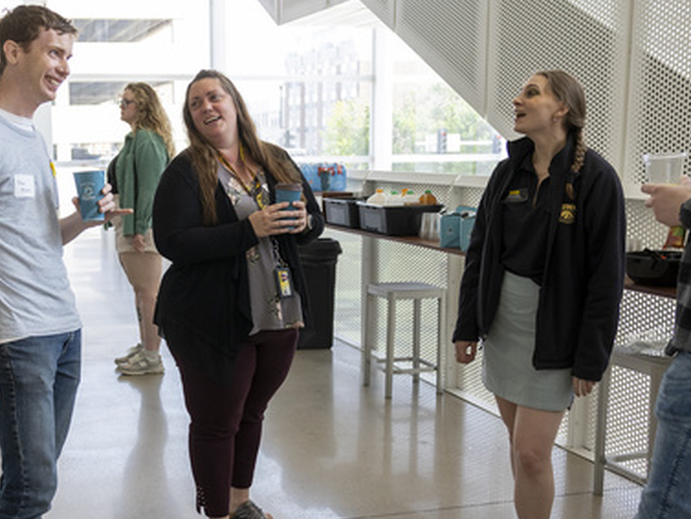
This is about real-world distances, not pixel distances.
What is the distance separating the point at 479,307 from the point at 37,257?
1.46 m

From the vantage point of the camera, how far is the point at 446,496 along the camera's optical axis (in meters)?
4.00

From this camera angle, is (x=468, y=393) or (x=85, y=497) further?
(x=468, y=393)

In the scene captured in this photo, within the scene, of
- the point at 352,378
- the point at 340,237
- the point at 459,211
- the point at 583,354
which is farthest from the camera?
the point at 340,237

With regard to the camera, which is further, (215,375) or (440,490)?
(440,490)

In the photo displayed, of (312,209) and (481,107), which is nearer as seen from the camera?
(312,209)

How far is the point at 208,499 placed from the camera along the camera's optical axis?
3.19 meters

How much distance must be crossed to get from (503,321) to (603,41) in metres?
1.95

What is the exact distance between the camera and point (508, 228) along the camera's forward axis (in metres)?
3.06

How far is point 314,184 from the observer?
290 inches

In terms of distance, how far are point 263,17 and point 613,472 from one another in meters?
15.1

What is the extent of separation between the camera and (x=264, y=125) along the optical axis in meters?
18.2

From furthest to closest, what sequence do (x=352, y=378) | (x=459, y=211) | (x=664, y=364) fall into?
(x=352, y=378) > (x=459, y=211) > (x=664, y=364)

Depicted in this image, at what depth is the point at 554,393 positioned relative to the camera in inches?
117

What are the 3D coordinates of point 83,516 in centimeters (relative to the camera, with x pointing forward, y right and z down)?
(363, -104, 102)

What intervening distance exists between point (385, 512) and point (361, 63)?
50.4 ft

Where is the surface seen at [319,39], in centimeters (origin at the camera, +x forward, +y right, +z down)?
(1800, -51, -410)

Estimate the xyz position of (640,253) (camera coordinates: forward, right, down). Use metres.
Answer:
(3.65, 1.07, -0.02)

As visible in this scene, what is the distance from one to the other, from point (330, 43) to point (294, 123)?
1632mm

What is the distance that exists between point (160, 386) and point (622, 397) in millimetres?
2703

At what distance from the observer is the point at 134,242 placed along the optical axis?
18.2 feet

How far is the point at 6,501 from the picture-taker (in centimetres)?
225

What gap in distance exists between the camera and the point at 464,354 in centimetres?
323
